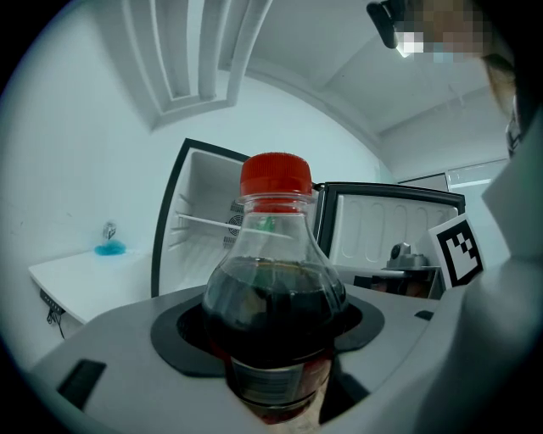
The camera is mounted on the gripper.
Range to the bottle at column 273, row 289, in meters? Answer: 0.078 meters.
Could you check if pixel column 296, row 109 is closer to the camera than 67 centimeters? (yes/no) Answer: No.
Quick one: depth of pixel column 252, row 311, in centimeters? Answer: 7.5 centimeters.
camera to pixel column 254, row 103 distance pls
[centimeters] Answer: 85.2 centimeters.
